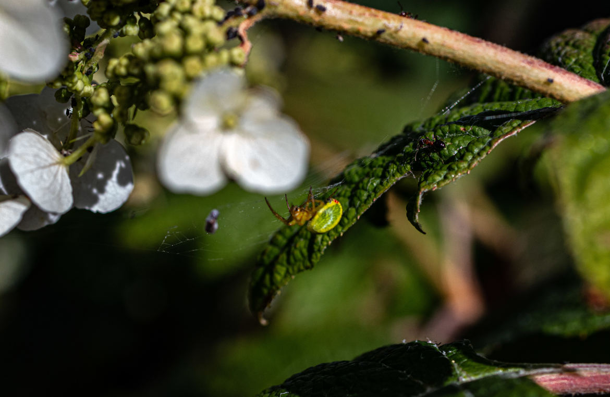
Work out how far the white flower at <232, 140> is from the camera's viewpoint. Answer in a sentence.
From where the picture was taken, the white flower at <232, 140> is about 86 mm away.
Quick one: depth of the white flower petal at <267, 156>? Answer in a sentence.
Relative to the camera, the white flower petal at <267, 156> sits at a depth of 87 mm.
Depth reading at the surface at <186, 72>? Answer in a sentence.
From the viewpoint of this photo, the surface at <186, 72> is 75 mm away.
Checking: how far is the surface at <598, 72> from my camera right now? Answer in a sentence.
The depth of the surface at <598, 72> is 92 mm.
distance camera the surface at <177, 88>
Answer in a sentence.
The surface at <177, 88> appears at a camera distance of 74 mm.
